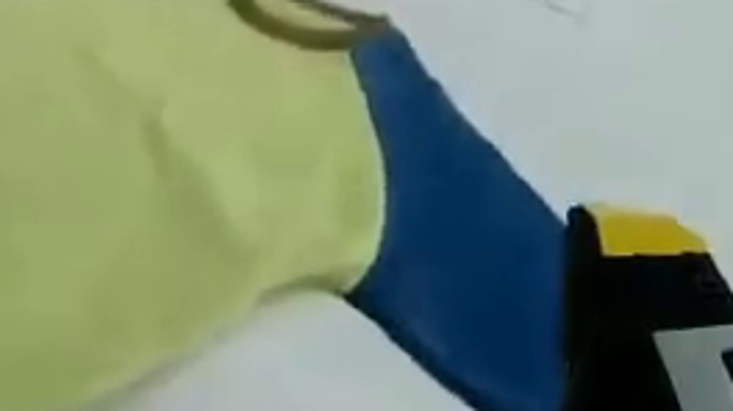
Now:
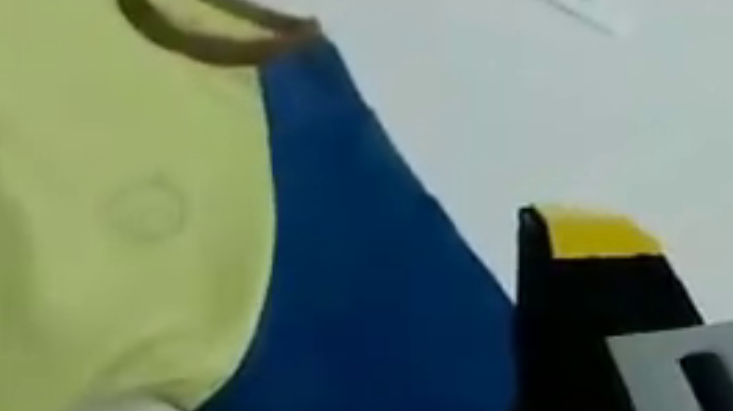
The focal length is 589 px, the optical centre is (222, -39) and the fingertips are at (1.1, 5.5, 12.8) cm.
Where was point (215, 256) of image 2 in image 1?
[341, 185]
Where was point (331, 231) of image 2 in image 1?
[423, 166]
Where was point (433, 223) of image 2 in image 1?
[496, 163]
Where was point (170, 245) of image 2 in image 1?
[306, 178]
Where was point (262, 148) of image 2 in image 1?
[362, 109]
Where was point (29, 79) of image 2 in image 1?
[170, 62]
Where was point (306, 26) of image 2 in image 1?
[380, 21]
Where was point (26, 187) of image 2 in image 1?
[185, 142]
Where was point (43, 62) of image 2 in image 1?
[178, 49]
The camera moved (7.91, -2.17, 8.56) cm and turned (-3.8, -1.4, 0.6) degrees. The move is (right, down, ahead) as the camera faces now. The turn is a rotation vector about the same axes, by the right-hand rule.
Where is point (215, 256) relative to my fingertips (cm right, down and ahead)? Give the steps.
In image 1: (341, 185)
Lens distortion: too large to triangulate
Estimated depth: about 22.5 cm
Right of the camera: about -0.3 cm
Down from the camera: about 12.4 cm
Offset = (right, down, depth) - fingertips = (-0.3, 12.4, 22.5) - (1.1, 5.5, 12.8) = (-1.4, 6.9, 9.7) cm
If I closed now, would that point be between the fingertips? no
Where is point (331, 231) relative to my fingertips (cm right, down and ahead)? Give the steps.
In image 1: (423, 166)
Lens distortion: large, but it mostly cancels out here
Corrected for the turn = (423, 166) rotated by (3.8, 1.4, -0.6) degrees = (437, 123)
Parallax in y = 123 - 231 = -108 px
Pixels from centre = 123 - (-39) = 162 px
Depth = (focal length * move down - pixels from centre * move ahead) / parallax = (589 * (-2.17) - 162 * 8.56) / (-108) = (-1278.13 - 1386.72) / (-108) = -2664.85 / (-108) = 24.7 cm
Right of the camera: about 5.0 cm
Down from the camera: about 12.4 cm
Offset = (right, down, depth) - fingertips = (5.0, 12.4, 24.7) - (1.1, 5.5, 12.8) = (3.9, 6.9, 11.9) cm
If I closed now, would that point be between the fingertips? no
